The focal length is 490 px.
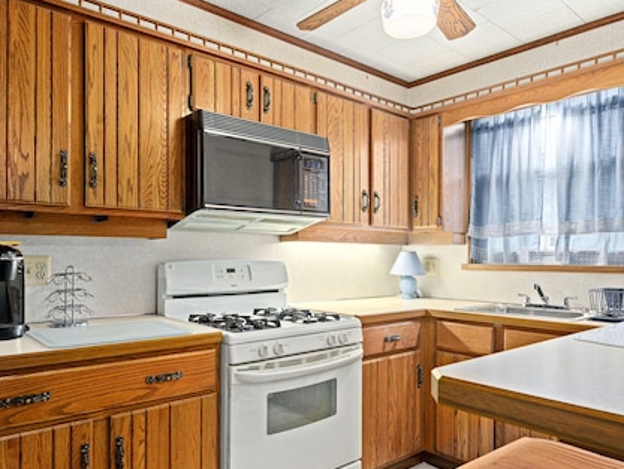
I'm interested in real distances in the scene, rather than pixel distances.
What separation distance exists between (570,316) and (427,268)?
1.15 m

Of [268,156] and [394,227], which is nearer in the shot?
[268,156]

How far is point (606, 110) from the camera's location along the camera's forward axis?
9.48 feet

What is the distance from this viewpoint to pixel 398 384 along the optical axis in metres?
2.72

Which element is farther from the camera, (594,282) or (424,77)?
(424,77)

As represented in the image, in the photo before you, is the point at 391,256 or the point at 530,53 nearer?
the point at 530,53

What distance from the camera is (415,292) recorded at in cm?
348

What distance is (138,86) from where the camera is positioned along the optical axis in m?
2.13

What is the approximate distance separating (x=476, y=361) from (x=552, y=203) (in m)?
2.36

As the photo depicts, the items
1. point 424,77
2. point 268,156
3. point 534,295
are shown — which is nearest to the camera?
point 268,156

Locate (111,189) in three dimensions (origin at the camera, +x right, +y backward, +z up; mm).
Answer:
(-840, -2036, 186)

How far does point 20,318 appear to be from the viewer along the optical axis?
175 cm

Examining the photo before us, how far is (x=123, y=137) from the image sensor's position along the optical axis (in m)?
2.08

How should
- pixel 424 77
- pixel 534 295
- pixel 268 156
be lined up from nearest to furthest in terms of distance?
pixel 268 156
pixel 534 295
pixel 424 77

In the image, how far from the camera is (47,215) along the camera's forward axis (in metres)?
1.98

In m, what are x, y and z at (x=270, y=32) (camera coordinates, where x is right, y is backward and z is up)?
(-0.24, -2.88, 1.16)

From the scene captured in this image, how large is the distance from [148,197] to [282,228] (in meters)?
0.85

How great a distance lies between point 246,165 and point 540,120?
1.94m

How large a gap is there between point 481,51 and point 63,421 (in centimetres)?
304

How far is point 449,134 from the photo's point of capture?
136 inches

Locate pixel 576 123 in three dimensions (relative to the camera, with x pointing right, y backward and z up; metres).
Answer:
(1.55, -3.01, 0.65)

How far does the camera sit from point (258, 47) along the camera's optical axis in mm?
2844

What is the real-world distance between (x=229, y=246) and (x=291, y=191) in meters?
0.49
